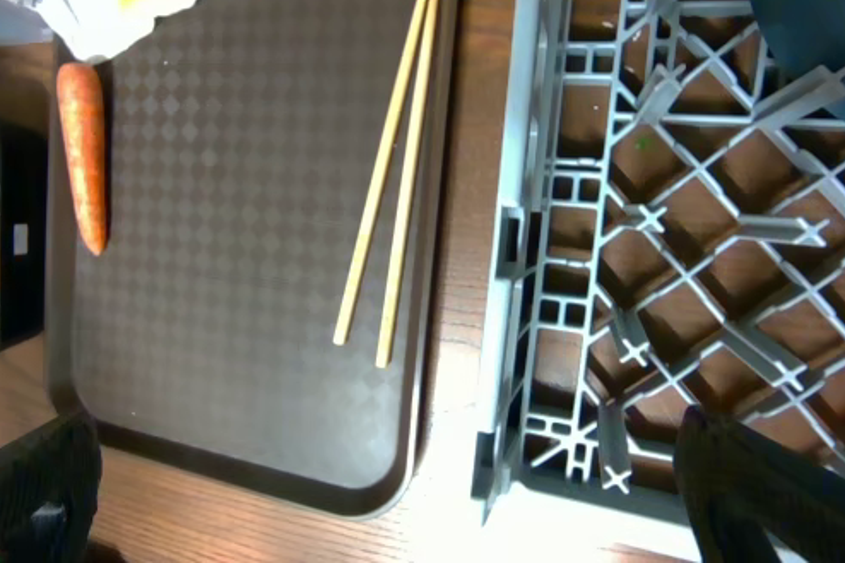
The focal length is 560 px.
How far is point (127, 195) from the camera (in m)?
0.407
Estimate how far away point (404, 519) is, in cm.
35.6
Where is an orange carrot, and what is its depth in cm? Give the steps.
Position in the image: (77, 77)
Opposite edges: (76, 64), (95, 253)
Apparent size = sqrt((95 - 76)^2 + (253 - 64)^2) = 190 px
Real size ≈ 13.5 cm
Distance = focal length * real size / apparent size = 560 * 13.5 / 190 = 39.8 cm
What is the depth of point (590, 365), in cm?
31.5
